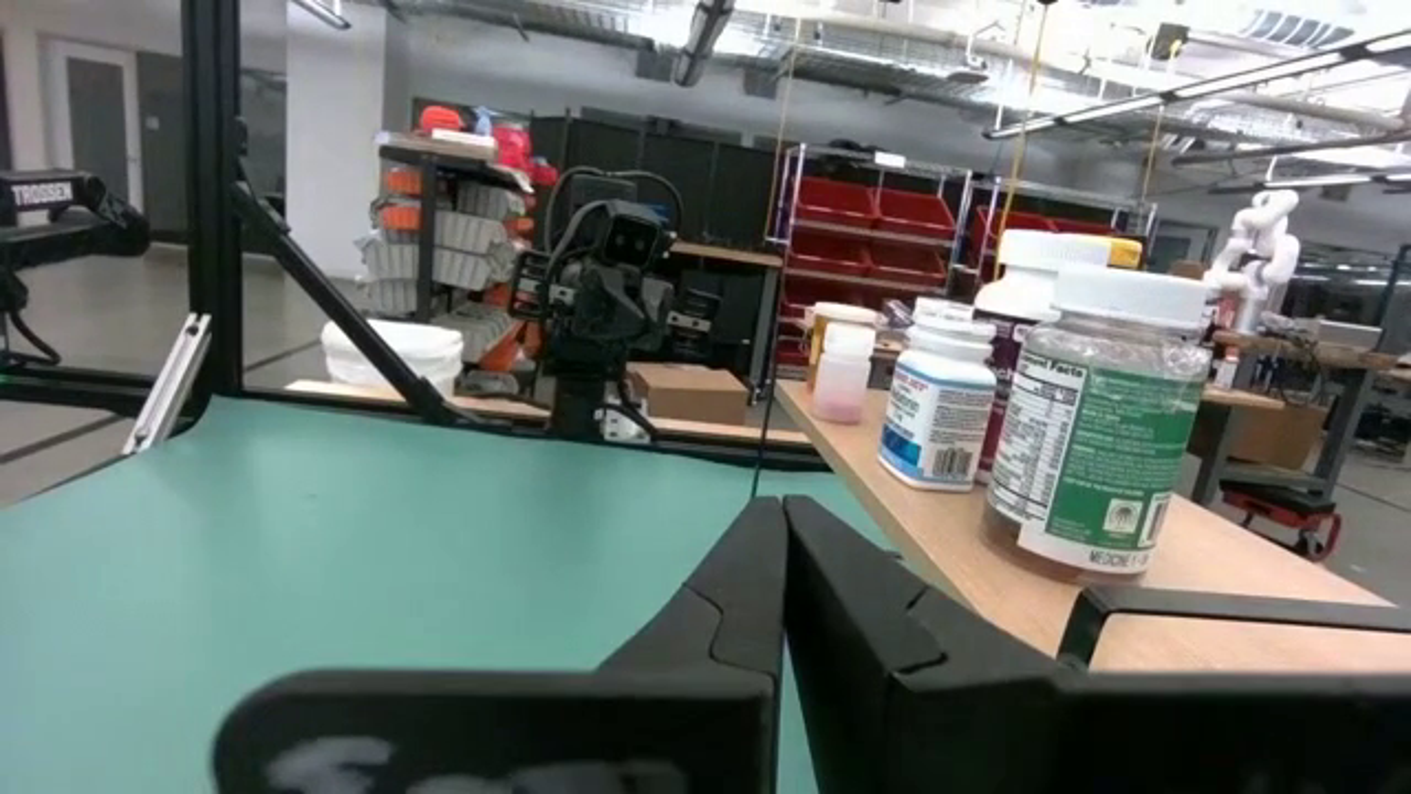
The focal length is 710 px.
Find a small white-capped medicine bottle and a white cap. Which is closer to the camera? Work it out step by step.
Small white-capped medicine bottle: at (942, 382), depth ≈ 33.5 cm
White cap: at (1149, 298), depth ≈ 25.3 cm
Depths: 25.3 < 33.5
Closer to the camera: white cap
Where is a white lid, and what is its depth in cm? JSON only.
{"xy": [849, 340], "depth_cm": 44.9}
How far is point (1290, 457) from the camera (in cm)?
304.3
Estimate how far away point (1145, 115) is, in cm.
480.2
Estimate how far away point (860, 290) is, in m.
4.198
